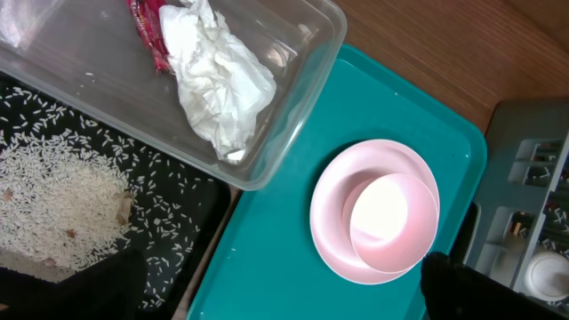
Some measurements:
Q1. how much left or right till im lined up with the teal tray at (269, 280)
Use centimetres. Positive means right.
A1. -2.0

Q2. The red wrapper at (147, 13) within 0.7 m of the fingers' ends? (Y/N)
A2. Y.

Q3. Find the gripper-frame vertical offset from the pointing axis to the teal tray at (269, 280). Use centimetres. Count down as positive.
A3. 22.0

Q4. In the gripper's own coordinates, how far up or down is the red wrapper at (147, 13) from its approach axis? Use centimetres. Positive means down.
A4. -7.8

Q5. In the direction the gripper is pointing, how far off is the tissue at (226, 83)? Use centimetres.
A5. 23.4

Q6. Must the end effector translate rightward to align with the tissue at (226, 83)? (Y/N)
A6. N.

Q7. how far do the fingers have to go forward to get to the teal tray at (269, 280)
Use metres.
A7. 0.186

